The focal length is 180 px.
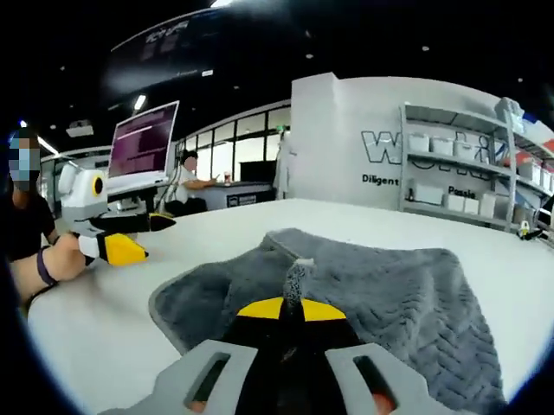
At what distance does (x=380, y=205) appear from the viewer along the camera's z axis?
2.349 meters

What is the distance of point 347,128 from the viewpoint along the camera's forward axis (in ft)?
7.846

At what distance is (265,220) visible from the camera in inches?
21.84

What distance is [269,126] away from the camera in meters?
3.668

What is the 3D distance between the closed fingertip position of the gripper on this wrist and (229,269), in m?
0.127

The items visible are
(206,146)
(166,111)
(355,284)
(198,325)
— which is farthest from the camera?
(206,146)

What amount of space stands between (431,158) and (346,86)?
5.475 feet

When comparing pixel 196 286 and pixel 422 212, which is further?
pixel 422 212

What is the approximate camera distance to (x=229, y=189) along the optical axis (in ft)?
7.187

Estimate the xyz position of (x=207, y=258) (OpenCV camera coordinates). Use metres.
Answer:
(-0.134, 0.070, 0.279)

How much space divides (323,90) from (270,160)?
181.1cm

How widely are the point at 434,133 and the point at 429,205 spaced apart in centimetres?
106.9

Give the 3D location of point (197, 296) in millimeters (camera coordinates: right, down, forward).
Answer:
(-93, 83, 160)

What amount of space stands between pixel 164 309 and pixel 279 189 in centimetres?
252.2

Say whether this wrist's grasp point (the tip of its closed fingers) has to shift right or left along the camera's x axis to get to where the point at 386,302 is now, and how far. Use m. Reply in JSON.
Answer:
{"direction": "right", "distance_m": 0.089}

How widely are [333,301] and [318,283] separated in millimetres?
49

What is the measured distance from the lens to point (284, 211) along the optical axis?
0.697m

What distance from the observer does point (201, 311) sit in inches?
5.53

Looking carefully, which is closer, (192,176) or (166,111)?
(166,111)

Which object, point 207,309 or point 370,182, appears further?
point 370,182

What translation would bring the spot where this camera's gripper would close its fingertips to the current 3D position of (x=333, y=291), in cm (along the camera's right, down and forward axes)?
(4.0, 2.9, 5.8)

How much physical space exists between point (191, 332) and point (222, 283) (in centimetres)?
7.6

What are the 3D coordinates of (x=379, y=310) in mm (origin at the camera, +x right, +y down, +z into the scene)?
(86, 89, 139)

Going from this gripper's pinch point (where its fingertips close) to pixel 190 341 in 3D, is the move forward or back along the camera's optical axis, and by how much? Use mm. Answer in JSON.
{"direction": "back", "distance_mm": 24}

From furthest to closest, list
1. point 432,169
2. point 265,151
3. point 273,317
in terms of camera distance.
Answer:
point 265,151 > point 432,169 > point 273,317

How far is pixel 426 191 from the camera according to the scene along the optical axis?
1696mm

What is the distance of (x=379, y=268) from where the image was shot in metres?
0.234
